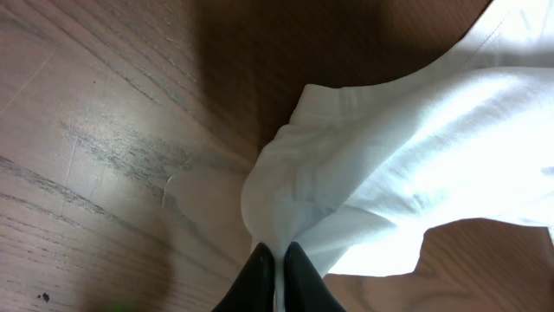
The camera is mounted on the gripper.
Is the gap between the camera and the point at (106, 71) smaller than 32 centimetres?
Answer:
yes
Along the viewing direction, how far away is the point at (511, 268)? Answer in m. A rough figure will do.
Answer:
approximately 0.33 metres
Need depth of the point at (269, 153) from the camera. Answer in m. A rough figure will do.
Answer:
approximately 0.18 metres
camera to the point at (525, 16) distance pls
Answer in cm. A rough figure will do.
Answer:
approximately 20 centimetres
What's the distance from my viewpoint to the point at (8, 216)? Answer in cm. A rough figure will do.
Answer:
approximately 15 centimetres
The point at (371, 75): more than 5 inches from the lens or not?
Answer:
yes
